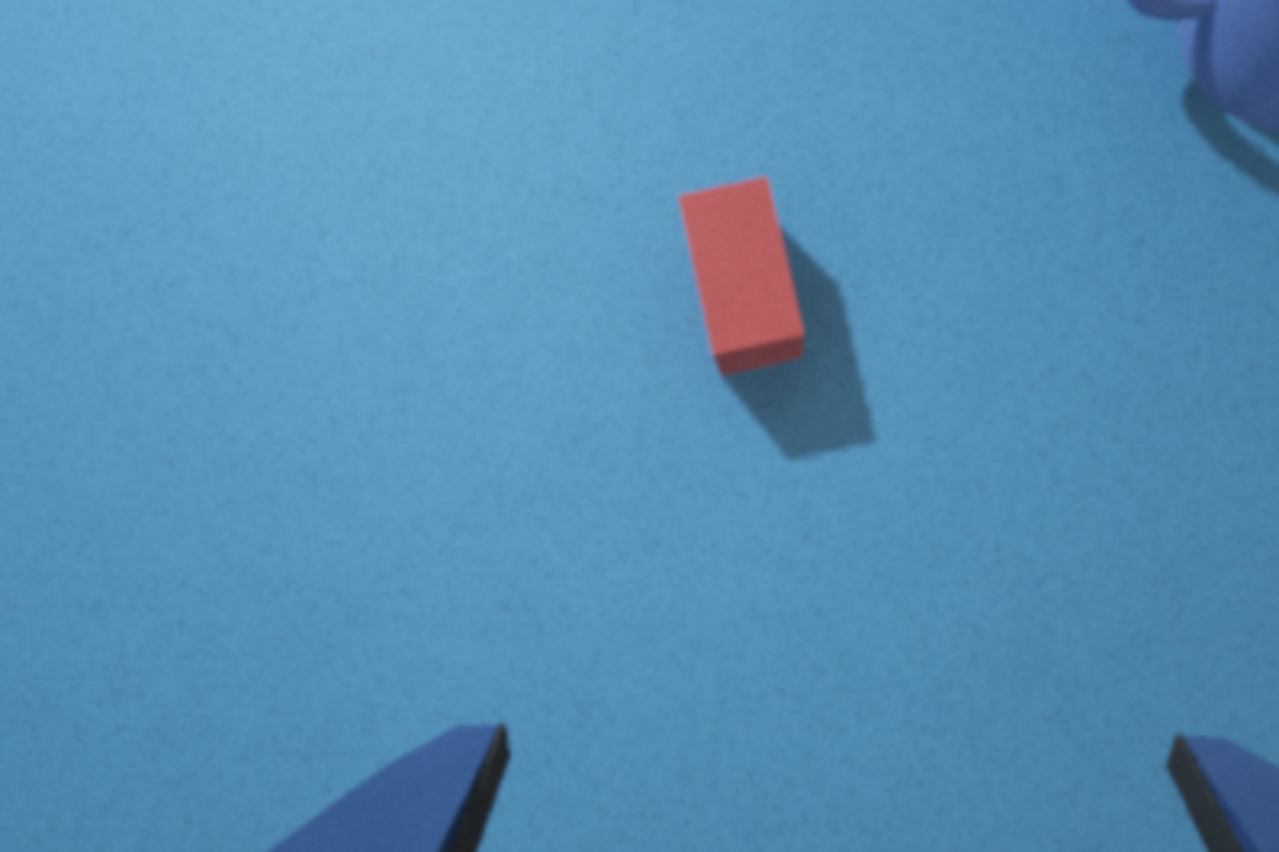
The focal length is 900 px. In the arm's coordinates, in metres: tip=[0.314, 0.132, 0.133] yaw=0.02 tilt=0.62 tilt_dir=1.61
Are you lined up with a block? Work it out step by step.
Block: at (743, 274)
Going straight down, the gripper lands at: (810, 653)
Gap right in the picture ≈ -0.022 m
Gap up in the picture ≈ 0.117 m
Picture right, in the arm's axes = (cos(yaw), sin(yaw)) = (cos(0.02), sin(0.02)) = (1.000, 0.020)
Picture up, in the arm's axes = (-sin(yaw), cos(yaw)) = (-0.020, 1.000)
Move = gap right × picture right + gap up × picture up = -0.022 × (1.000, 0.020) + 0.117 × (-0.020, 1.000) = (-0.024, 0.117) m
Target = tip + move = (0.314, 0.132) + (-0.024, 0.117) = (0.290, 0.249) m
Distance to move = √((-0.024)² + 0.117²) = 0.119 m
Lined up (within 0.02 m)? 0.119 ≥ 0.02, so no
